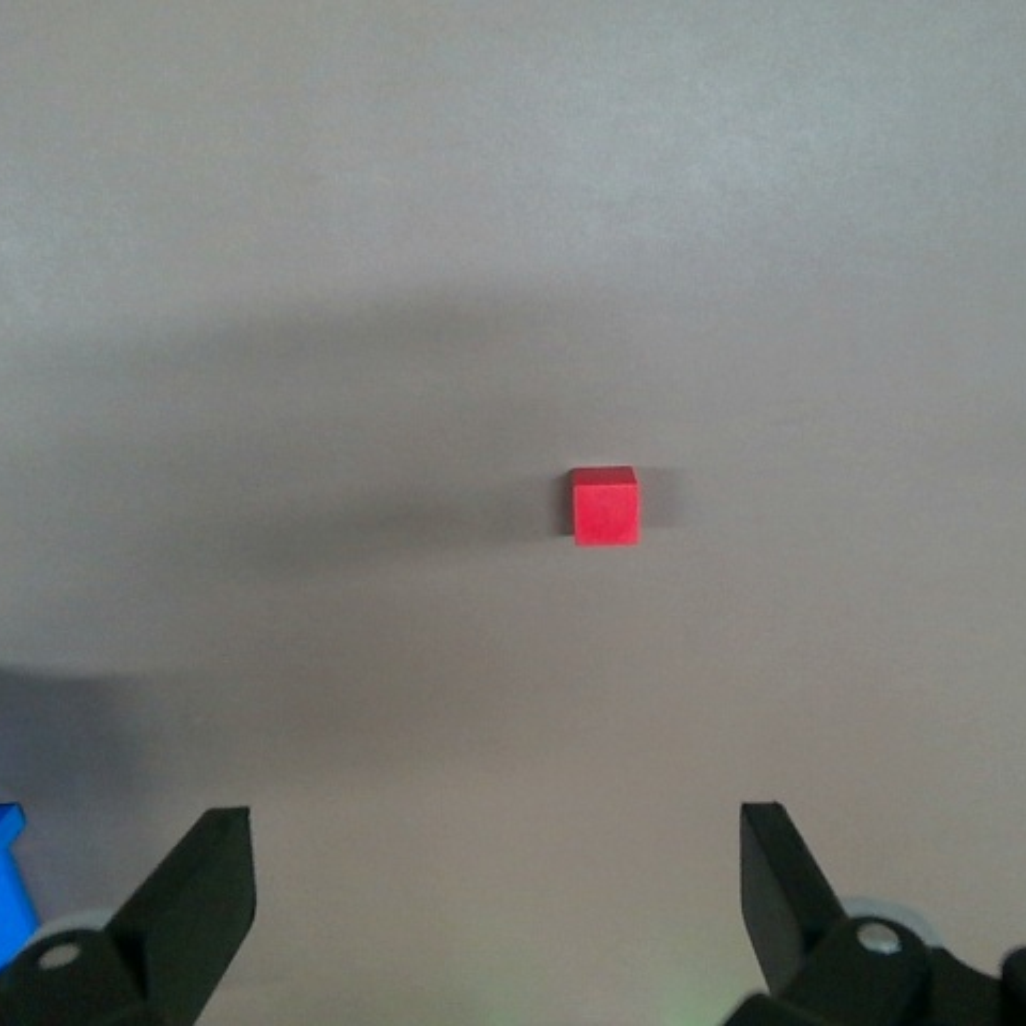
To grasp the red cube @ <605, 496>, the gripper must open about 1.5in.
